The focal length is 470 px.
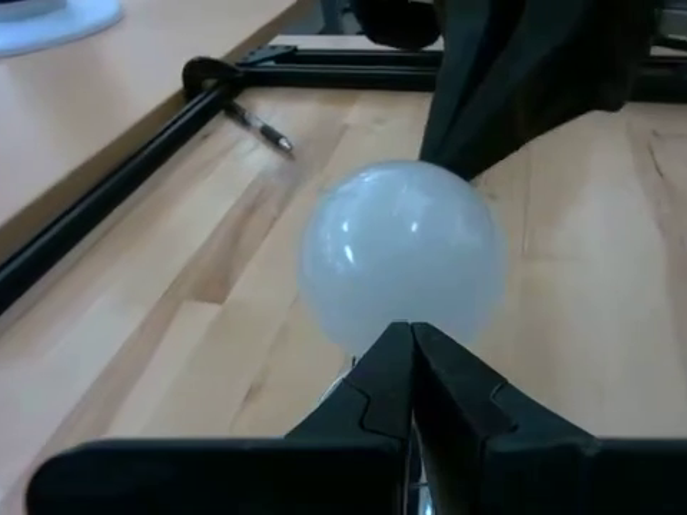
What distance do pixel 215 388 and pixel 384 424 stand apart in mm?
219

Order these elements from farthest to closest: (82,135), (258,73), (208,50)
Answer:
1. (208,50)
2. (258,73)
3. (82,135)

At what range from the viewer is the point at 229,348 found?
27.8 centimetres

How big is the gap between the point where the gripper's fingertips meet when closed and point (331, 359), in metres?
0.162

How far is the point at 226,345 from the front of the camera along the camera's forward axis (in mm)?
280

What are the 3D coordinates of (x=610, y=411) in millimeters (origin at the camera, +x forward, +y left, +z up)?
(221, -132, -76)

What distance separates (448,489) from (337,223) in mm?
73

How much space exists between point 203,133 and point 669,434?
46.2cm

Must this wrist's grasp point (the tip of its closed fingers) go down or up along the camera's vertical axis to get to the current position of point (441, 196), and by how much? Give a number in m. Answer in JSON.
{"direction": "up", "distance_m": 0.037}

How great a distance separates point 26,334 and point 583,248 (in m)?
0.371

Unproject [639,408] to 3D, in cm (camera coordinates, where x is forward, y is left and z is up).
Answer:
(22.0, -14.7, -7.5)

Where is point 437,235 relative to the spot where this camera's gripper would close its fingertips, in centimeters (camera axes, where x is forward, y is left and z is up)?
(1.0, -0.8, 2.6)

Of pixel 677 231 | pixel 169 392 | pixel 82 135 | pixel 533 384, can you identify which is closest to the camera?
pixel 533 384

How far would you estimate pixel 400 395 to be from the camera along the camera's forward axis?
0.225ft

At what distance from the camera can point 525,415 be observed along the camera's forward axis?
6.2 cm

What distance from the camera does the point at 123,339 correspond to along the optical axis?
29.3cm

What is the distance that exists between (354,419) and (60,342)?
0.975ft

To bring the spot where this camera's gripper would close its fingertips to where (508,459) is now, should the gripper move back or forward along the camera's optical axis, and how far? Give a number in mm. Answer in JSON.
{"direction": "back", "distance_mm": 58}

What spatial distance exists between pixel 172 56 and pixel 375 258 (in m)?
0.665

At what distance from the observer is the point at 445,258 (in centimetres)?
11.8

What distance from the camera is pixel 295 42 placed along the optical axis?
0.661 metres

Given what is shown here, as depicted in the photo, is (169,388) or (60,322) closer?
(169,388)

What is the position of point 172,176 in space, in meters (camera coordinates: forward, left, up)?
(0.433, 0.156, 0.074)

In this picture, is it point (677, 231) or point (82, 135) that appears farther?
point (82, 135)

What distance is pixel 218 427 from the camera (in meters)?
0.242

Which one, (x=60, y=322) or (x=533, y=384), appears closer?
(x=533, y=384)

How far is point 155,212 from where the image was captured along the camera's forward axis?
1.286ft
